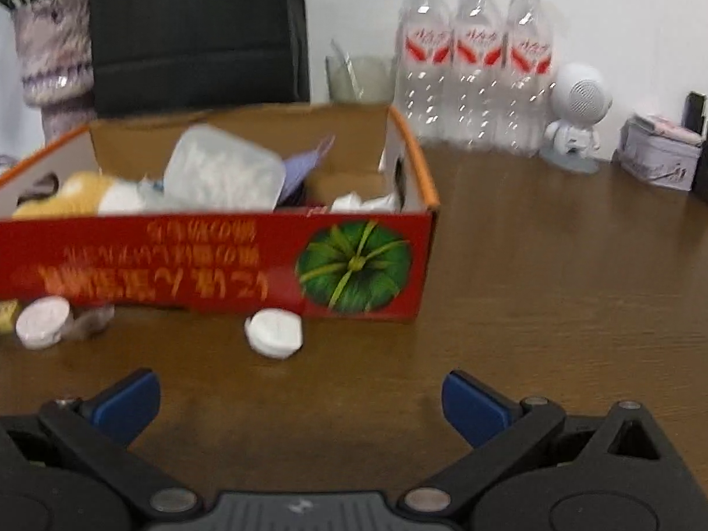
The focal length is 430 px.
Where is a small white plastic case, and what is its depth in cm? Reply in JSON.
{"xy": [218, 170], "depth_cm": 24.0}
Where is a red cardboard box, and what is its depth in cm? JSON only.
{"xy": [311, 262], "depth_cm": 22.4}
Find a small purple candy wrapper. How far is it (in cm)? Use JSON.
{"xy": [298, 170], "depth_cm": 27.7}
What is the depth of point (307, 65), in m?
0.49
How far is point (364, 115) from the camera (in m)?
0.40
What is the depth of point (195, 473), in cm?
16.8
